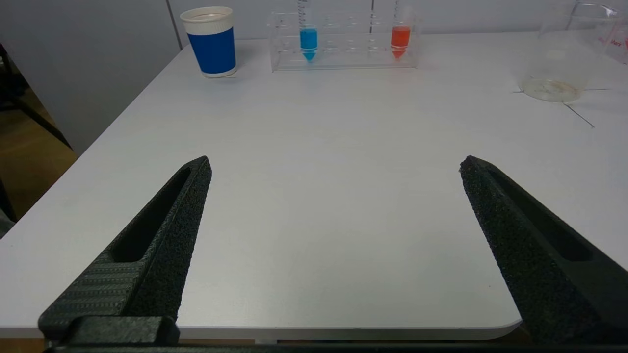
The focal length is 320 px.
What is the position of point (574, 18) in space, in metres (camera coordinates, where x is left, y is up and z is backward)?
(-0.313, 0.185, -0.373)

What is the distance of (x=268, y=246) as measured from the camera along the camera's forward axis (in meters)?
0.26

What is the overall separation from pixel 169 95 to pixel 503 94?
0.49 meters

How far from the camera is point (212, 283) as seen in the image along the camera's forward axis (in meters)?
0.24

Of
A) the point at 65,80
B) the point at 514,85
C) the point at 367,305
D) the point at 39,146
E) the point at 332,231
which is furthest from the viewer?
the point at 39,146

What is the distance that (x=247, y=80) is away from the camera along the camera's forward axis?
0.51m

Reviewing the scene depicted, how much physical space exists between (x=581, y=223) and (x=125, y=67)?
2.888 feet

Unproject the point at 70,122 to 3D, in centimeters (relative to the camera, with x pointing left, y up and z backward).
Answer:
(67.4, 14.5, -87.8)

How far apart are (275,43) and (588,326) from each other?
21.97 inches

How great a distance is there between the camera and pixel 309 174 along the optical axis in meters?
0.33

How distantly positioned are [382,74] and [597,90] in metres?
0.29

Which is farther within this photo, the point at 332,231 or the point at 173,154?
the point at 173,154

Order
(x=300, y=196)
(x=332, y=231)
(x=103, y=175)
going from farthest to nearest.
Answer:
(x=103, y=175)
(x=300, y=196)
(x=332, y=231)

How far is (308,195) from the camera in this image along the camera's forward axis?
0.993 ft

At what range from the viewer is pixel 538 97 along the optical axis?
42.6 cm

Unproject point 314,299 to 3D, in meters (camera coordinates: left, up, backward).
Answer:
(-0.002, -0.089, -0.224)

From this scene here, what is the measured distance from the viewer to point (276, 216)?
284 mm

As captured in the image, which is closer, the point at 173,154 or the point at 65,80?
the point at 173,154

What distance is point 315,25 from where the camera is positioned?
538mm

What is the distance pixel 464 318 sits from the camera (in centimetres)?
20.8

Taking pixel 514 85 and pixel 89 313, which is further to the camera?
pixel 514 85

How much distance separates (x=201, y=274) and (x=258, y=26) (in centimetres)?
57.3

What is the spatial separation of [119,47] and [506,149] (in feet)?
2.61
